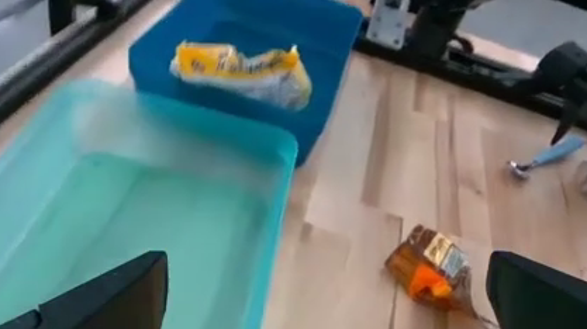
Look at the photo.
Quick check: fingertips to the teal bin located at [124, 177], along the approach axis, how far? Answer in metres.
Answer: Along the tool axis, the teal bin located at [124, 177] sits beyond the tool tip by 0.26 metres.
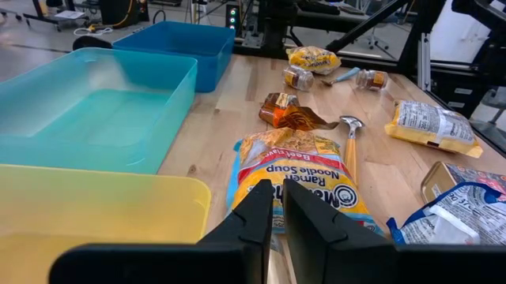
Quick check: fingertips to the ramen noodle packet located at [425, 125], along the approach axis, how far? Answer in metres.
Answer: Along the tool axis, the ramen noodle packet located at [425, 125] sits beyond the tool tip by 0.26 metres.
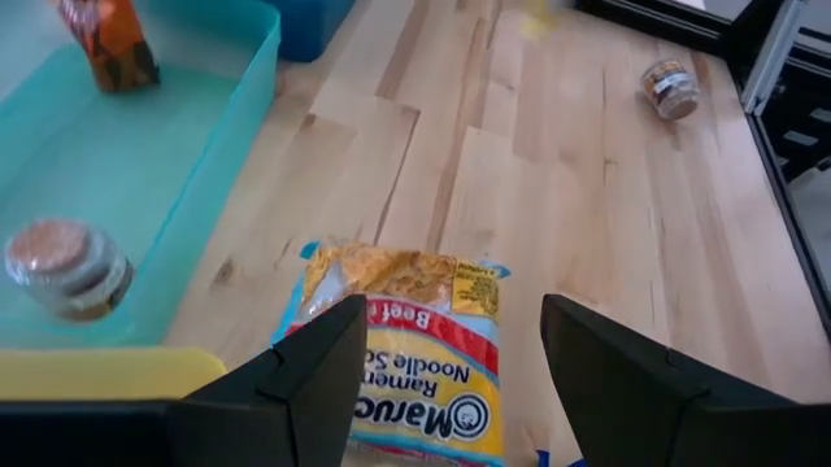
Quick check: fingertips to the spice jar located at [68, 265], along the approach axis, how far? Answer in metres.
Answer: Along the tool axis, the spice jar located at [68, 265] sits beyond the tool tip by 0.07 metres.
